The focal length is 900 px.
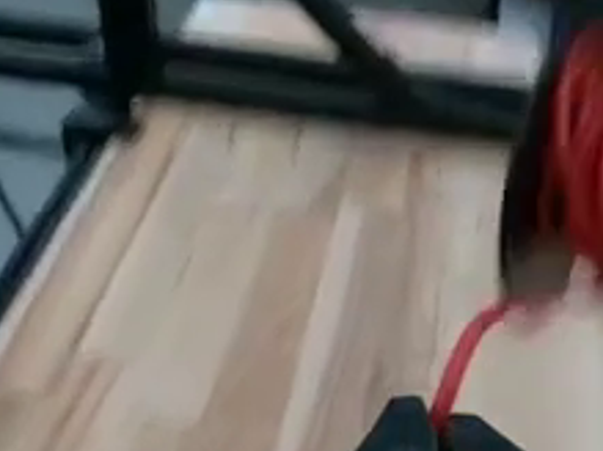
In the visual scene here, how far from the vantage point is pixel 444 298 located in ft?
1.887

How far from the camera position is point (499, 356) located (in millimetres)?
538

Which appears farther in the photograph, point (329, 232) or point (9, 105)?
point (9, 105)

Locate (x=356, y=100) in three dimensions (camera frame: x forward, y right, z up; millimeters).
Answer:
(719, 45, 99)

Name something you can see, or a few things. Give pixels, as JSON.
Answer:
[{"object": "thin red cord", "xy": [466, 356]}]

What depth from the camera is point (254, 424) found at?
496mm

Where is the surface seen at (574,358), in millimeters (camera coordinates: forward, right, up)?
(537, 169, -82)

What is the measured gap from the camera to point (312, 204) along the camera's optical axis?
2.111 ft

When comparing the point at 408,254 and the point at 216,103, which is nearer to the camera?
the point at 408,254

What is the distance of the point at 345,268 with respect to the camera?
0.594m

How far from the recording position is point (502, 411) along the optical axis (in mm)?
505

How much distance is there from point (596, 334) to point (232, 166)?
0.951 feet

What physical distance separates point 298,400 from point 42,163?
59.28 inches

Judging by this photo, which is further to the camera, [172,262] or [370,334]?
[172,262]

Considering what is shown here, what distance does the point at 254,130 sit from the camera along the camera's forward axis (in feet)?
2.338

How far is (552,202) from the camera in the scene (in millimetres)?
163

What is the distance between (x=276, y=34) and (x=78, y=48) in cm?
17.2

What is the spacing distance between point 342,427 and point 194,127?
1.003 feet
